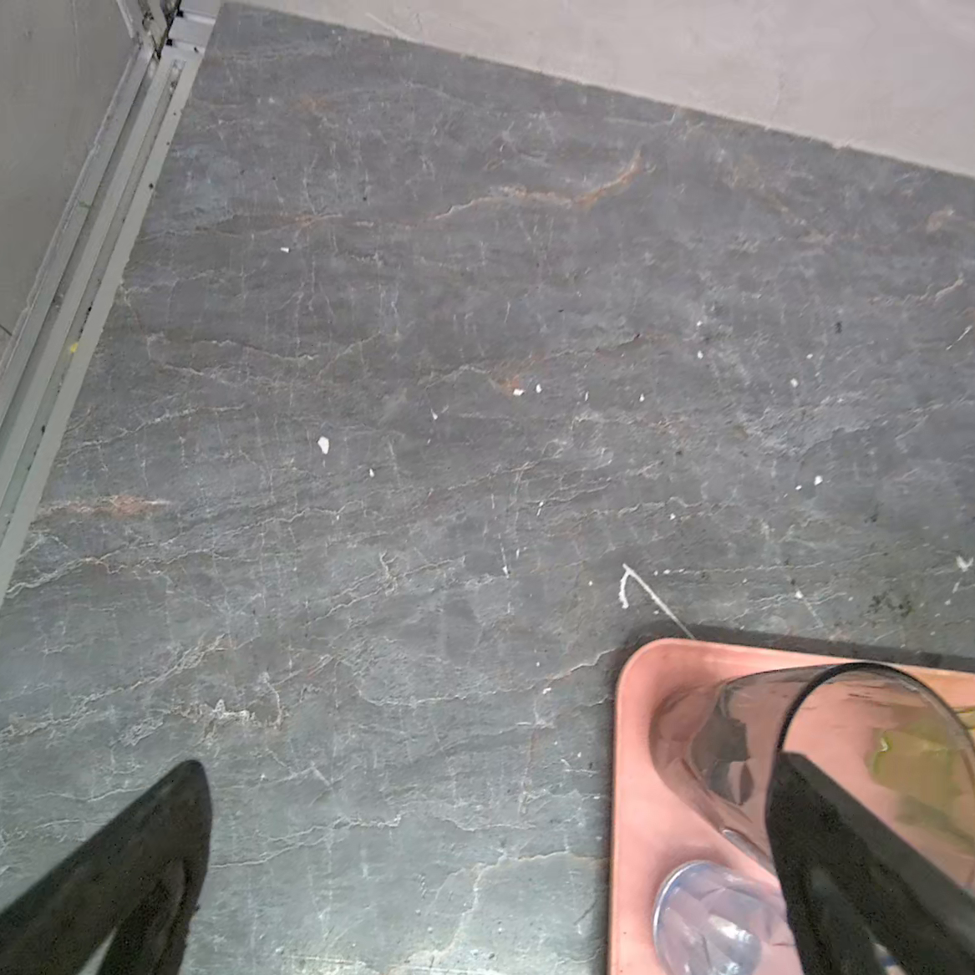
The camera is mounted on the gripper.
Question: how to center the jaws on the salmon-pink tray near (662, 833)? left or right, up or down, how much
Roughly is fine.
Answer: Right: 97 millimetres; down: 216 millimetres.

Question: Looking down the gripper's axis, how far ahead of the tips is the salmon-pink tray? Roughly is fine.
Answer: 133 millimetres.

